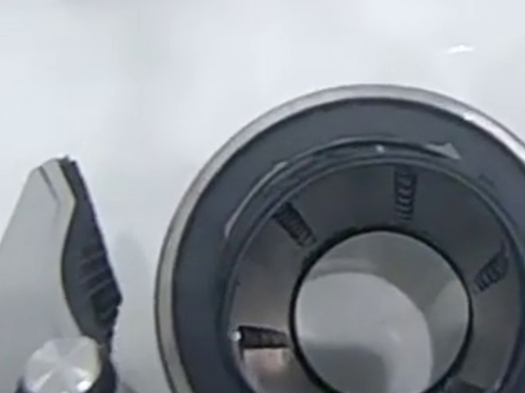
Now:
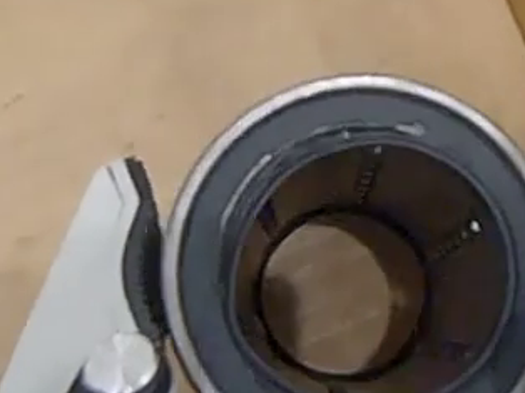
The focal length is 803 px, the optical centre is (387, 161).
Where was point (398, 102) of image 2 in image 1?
moved
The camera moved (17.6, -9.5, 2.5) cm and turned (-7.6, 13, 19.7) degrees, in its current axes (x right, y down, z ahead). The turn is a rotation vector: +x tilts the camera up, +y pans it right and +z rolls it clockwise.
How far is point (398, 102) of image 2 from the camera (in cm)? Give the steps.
Same point in image 1: it moved, so can't triangulate
Depth by eye ≈ 10.8 cm
